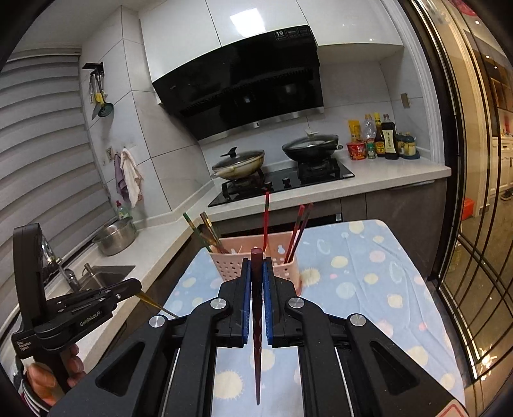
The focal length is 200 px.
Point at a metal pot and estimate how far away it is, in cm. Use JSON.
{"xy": [236, 167], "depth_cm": 101.2}
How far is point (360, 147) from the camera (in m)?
1.04
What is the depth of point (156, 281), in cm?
61.4
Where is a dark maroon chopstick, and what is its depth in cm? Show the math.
Pixel: (305, 220)
Edge pixels: (287, 262), (311, 202)
Size in pixels = √((311 - 287)² + (262 - 202)²) = 65 px
Physical size ≈ 13.4 cm
Distance from the camera = focal length · physical size / size in pixels = 200 · 13.4 / 65 = 41.2 cm
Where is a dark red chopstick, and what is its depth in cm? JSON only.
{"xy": [289, 249], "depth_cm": 39.3}
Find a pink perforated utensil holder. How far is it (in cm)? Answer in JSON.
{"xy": [228, 264], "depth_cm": 42.2}
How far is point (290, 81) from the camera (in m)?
0.93
